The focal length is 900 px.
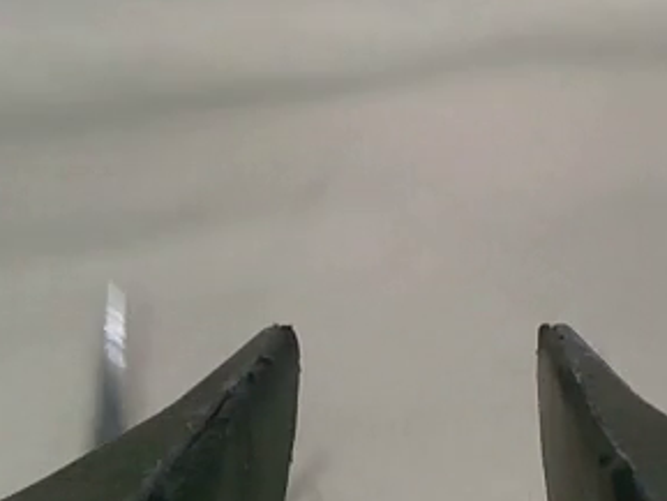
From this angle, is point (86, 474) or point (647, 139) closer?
point (86, 474)

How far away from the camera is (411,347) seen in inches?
11.22

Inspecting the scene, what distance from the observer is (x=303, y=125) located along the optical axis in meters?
0.27

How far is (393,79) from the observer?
0.27 m

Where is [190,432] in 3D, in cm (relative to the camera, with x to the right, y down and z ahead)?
(-1.5, 2.0, 10.2)

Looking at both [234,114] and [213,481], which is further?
[234,114]

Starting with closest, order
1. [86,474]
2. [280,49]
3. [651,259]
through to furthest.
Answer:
[86,474], [280,49], [651,259]

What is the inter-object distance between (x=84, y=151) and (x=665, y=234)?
0.18 m

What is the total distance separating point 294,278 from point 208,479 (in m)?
0.18

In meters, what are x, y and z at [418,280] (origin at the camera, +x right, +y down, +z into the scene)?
(0.027, 0.009, 0.280)

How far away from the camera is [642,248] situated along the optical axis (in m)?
0.28

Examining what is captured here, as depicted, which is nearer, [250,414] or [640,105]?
[250,414]

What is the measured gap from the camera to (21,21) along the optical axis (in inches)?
10.01

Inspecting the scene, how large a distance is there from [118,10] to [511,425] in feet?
0.57

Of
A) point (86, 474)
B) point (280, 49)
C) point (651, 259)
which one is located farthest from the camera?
point (651, 259)

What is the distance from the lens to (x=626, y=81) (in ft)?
0.89

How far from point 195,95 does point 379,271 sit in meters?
0.07

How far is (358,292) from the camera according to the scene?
28.0 cm

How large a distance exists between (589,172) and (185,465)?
0.693ft

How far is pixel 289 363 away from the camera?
0.450 ft

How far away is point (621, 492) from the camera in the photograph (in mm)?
80

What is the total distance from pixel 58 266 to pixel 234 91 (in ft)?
0.23

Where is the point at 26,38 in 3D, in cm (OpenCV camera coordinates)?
(-8.3, -5.8, 25.5)
